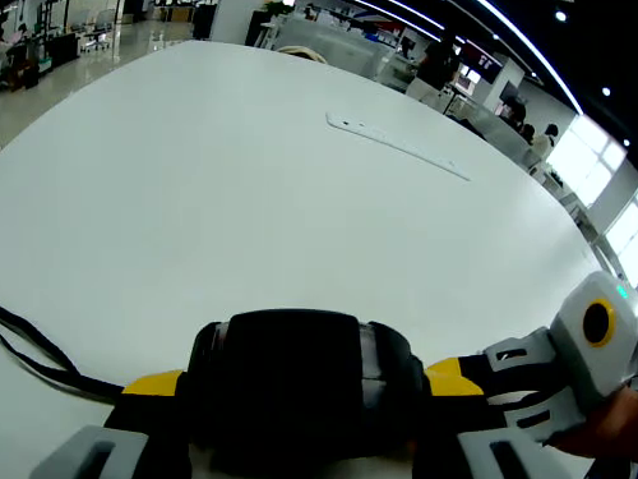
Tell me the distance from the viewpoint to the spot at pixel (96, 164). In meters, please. 0.181 meters
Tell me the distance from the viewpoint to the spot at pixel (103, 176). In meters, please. 0.175 meters
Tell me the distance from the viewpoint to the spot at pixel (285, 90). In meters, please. 0.445 meters
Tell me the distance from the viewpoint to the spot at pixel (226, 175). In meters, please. 0.225 meters
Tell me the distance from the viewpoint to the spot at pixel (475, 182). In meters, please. 0.477 meters
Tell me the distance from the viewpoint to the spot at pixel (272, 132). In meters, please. 0.307 meters
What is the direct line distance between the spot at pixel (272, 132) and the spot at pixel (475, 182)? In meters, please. 0.412 meters
